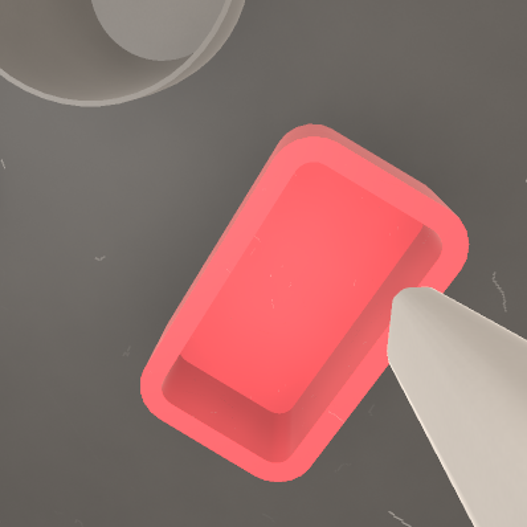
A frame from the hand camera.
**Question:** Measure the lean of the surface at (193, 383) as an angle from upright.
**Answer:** 0 degrees.

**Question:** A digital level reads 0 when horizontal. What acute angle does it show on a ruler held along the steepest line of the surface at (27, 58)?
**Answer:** 88 degrees.

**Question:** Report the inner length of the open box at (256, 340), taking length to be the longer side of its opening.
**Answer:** 103 mm.

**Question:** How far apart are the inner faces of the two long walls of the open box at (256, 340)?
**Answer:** 54 mm.

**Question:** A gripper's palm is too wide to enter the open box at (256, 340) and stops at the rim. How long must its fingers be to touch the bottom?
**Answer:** 34 mm.

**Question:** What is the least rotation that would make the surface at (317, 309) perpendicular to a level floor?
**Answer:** 90 degrees.

